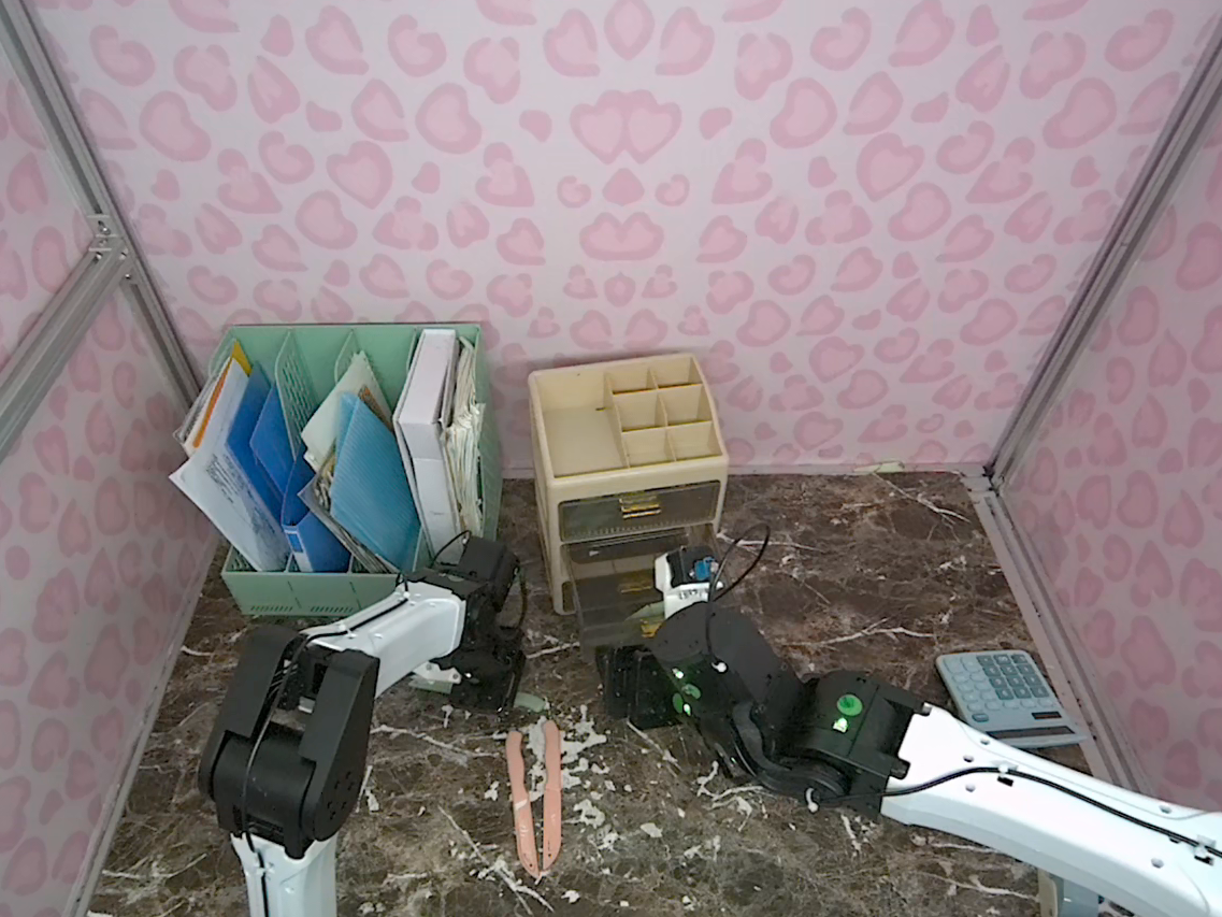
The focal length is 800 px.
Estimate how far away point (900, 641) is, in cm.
104.7
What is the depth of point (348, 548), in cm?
98.1
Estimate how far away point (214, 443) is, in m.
0.941
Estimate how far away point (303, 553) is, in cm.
99.7
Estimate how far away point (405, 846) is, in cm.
87.9
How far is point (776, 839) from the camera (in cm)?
88.1
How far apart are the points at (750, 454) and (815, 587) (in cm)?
26.0
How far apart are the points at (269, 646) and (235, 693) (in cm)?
3.8
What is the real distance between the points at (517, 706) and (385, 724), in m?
0.161
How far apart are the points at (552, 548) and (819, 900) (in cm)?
47.6
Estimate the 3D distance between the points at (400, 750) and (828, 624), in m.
0.570
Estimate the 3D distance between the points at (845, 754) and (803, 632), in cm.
57.1
